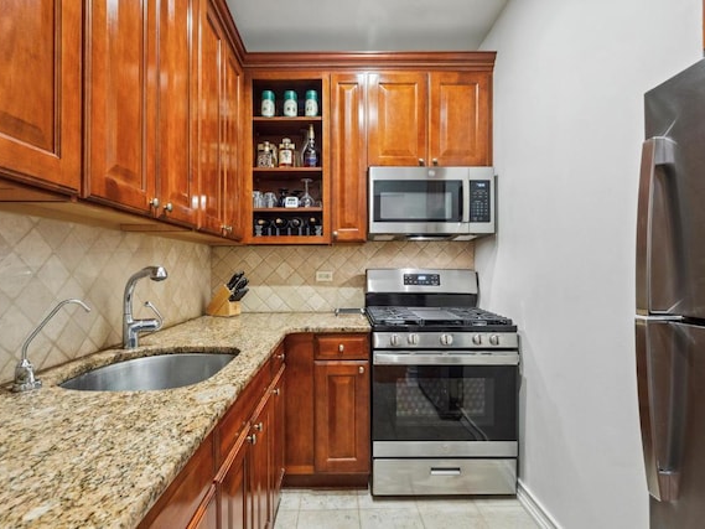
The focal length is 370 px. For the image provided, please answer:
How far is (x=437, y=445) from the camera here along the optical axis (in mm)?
2055

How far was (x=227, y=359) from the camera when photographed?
1.51m

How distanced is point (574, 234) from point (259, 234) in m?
1.77

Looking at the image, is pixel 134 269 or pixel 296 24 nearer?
pixel 134 269

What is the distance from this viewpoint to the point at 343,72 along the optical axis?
239 cm

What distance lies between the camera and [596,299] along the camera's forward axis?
143 centimetres

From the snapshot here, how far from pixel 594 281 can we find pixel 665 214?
23.3 inches

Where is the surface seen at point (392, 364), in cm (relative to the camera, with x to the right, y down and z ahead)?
(21, 54, 204)

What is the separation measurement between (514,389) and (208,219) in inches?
71.4

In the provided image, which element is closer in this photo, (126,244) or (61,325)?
(61,325)

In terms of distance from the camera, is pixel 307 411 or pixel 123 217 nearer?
pixel 123 217

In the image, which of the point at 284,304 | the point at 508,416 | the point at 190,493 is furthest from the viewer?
the point at 284,304

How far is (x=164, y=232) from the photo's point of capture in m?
1.72

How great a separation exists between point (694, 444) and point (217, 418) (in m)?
1.06

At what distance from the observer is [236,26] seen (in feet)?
7.12

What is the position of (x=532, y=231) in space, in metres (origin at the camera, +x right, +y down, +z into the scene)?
(0.90, -0.17, 1.93)

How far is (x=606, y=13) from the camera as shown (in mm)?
1397

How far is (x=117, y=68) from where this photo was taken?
3.34 feet

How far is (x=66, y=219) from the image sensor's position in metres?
1.25

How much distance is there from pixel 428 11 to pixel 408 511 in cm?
274

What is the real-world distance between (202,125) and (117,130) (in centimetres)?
70

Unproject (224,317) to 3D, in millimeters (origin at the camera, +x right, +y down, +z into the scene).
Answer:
(-829, 345, 2393)

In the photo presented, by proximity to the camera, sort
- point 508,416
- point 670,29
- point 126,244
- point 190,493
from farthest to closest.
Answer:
point 508,416, point 126,244, point 670,29, point 190,493
